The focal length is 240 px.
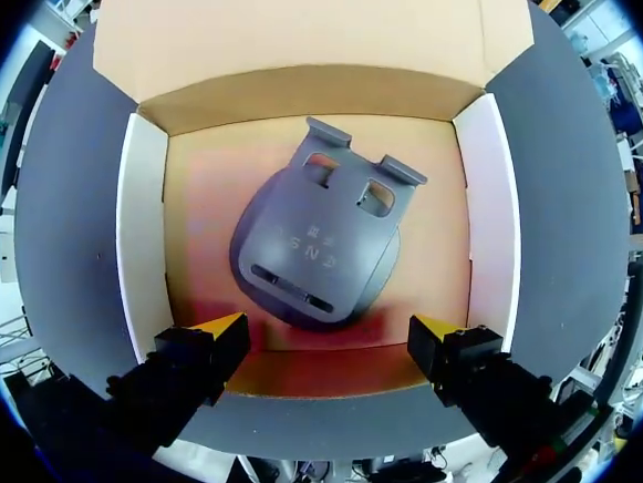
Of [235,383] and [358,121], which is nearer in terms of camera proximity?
[235,383]

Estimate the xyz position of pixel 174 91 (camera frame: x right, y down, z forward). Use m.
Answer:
(-0.074, -0.073, 0.081)

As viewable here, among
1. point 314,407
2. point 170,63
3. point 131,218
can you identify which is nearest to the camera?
point 170,63

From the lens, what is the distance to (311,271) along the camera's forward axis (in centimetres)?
10.1

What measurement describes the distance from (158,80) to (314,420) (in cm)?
22.0

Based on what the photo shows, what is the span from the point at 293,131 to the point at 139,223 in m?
0.103

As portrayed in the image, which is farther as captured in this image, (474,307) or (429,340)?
(474,307)

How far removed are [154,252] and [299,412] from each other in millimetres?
137

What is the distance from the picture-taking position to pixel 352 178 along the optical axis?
0.325ft

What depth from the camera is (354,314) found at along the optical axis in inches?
4.63

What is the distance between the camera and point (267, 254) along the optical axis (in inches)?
3.99

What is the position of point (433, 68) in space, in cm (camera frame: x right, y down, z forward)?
(5.1, -8.0, 7.6)

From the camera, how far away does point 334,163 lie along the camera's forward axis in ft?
0.369

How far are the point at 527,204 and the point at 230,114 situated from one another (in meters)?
0.204

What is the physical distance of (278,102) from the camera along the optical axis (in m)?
0.105

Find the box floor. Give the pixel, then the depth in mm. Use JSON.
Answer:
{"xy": [437, 240], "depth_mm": 118}

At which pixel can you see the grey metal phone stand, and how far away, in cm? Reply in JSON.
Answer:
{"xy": [318, 245], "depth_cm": 10.0}

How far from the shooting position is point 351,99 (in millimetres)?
104

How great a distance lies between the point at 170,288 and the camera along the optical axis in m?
0.121
